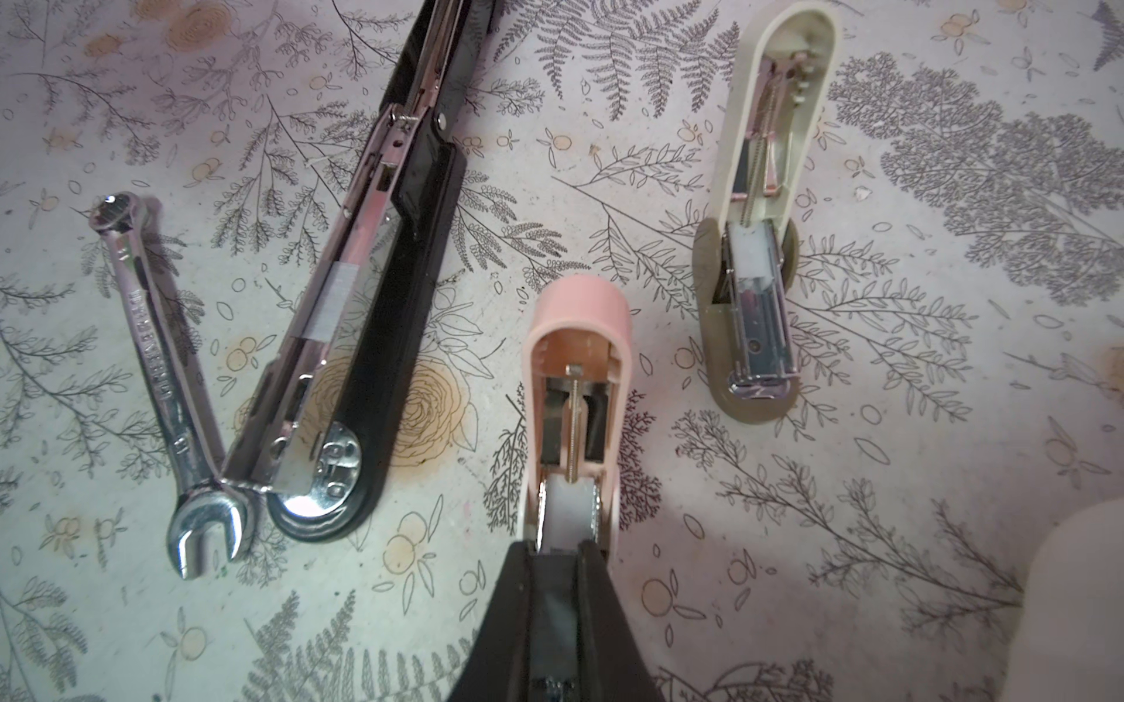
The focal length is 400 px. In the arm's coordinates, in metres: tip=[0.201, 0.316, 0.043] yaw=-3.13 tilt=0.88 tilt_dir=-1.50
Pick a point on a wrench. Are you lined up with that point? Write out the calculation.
Wrench: pixel (208, 503)
Going straight down, the gripper lands at: (550, 565)
Offset right in the image ≈ -0.116 m
Offset up in the image ≈ 0.014 m
Image right, in the arm's axes = (cos(yaw), sin(yaw)) = (cos(-3.13), sin(-3.13)) = (-1.000, -0.012)
Image up, in the arm's axes = (-sin(yaw), cos(yaw)) = (0.012, -1.000)
Move = offset right × image right + offset up × image up = -0.116 × (-1.000, -0.012) + 0.014 × (0.012, -1.000) = (0.116, -0.013) m
Target = tip + move = (0.201, 0.316) + (0.116, -0.013) = (0.317, 0.303) m
Distance to move = √(0.116² + (-0.013)²) = 0.117 m
Lined up (within 0.02 m)? 0.117 ≥ 0.02, so no
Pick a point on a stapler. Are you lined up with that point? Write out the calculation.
Stapler: pixel (747, 244)
Going straight down, the gripper lands at: (550, 565)
Offset right in the image ≈ 0.065 m
Offset up in the image ≈ 0.087 m
Image right, in the arm's axes = (cos(yaw), sin(yaw)) = (cos(-3.13), sin(-3.13)) = (-1.000, -0.012)
Image up, in the arm's axes = (-sin(yaw), cos(yaw)) = (0.012, -1.000)
Move = offset right × image right + offset up × image up = 0.065 × (-1.000, -0.012) + 0.087 × (0.012, -1.000) = (-0.064, -0.088) m
Target = tip + move = (0.201, 0.316) + (-0.064, -0.088) = (0.137, 0.228) m
Distance to move = √((-0.064)² + (-0.088)²) = 0.109 m
Lined up (within 0.02 m)? 0.109 ≥ 0.02, so no
